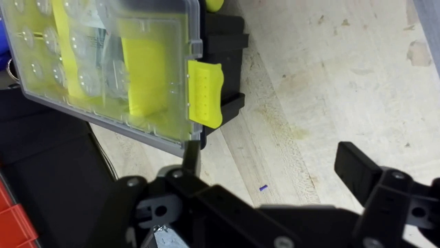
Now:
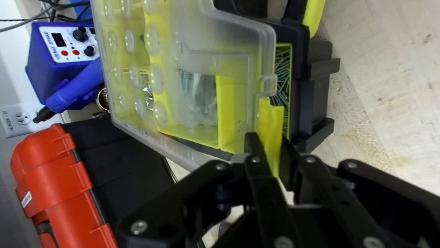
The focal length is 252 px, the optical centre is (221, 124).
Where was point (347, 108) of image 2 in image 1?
[257, 84]
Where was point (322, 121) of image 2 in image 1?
[234, 95]
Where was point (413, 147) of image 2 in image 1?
[309, 120]
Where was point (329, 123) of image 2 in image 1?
[241, 97]
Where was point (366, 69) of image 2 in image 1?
[273, 47]
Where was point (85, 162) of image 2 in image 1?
out of view
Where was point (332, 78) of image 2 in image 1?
[245, 54]
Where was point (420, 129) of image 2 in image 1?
[315, 104]
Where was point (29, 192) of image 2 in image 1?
out of view
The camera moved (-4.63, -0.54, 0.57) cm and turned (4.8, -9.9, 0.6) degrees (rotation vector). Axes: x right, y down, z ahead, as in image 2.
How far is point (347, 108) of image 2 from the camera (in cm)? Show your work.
Match in image 1: (257, 84)
Lens distortion: small
Corrected for the turn = (257, 84) rotated by (-4.8, 9.9, -0.6) degrees = (302, 104)
Parallax in x = 302 - 347 = -45 px
Pixels from centre = 302 - 221 = 81 px
Depth = (focal length · move right - pixels from centre · move ahead) / parallax = (252 · (-4.63) - 81 · 0.57) / (-45) = (-1166.76 - 46.17) / (-45) = -1212.93 / (-45) = 27.0 cm
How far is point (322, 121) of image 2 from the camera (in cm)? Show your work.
Match in image 1: (234, 95)
Lens distortion: small
Corrected for the turn = (234, 95) rotated by (-4.8, 9.9, -0.6) degrees = (278, 115)
Parallax in x = 278 - 322 = -44 px
Pixels from centre = 278 - 221 = 57 px
Depth = (focal length · move right - pixels from centre · move ahead) / parallax = (252 · (-4.63) - 57 · 0.57) / (-44) = (-1166.76 - 32.49) / (-44) = -1199.25 / (-44) = 27.3 cm
